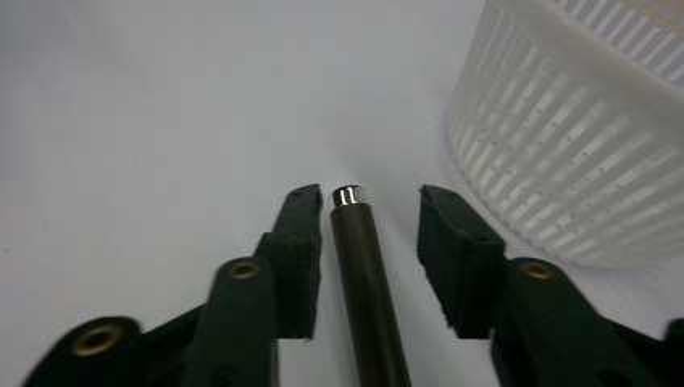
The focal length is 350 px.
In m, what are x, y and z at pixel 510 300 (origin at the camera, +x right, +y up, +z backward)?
(0.032, -0.020, -0.065)

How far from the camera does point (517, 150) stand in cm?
13.8

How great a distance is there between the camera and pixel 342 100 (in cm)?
20.7

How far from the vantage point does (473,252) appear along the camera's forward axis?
0.072 meters

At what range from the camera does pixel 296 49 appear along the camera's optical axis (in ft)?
0.744

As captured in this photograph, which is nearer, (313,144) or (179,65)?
(313,144)

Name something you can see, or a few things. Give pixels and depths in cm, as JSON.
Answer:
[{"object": "handle", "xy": [363, 273], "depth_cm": 13.8}]

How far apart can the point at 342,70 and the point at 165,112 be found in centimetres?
10.7

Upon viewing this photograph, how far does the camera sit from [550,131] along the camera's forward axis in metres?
0.122

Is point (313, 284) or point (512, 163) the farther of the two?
point (512, 163)

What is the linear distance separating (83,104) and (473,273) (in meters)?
0.226

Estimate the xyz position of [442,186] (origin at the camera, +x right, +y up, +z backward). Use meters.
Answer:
(0.052, 0.003, -0.181)

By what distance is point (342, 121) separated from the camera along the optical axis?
199mm

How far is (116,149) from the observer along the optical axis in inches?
7.27

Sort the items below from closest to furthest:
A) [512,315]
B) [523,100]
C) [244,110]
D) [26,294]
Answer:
[512,315] → [523,100] → [26,294] → [244,110]

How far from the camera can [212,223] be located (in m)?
0.167

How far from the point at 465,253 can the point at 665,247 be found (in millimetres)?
112

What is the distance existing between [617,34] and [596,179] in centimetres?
12.6
